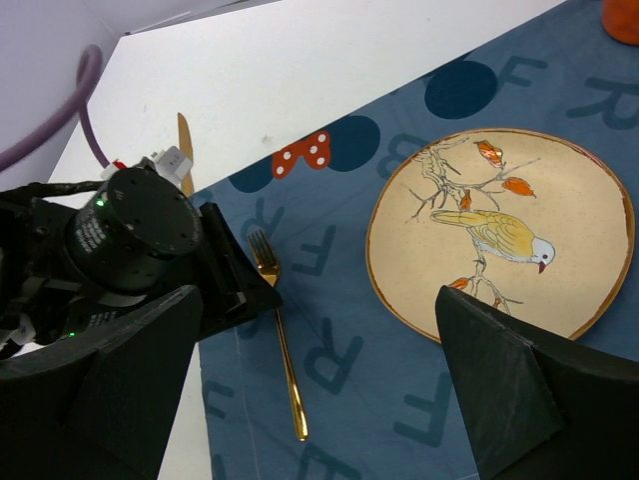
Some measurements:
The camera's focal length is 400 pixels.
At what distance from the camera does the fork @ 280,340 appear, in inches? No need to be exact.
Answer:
15 in.
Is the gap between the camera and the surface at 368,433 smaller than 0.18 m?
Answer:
No.
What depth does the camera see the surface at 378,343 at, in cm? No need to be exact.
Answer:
34 cm.
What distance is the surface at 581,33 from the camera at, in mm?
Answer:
369 mm.
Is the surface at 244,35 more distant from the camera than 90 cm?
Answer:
No.
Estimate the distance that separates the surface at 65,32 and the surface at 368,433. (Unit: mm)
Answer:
885 mm.
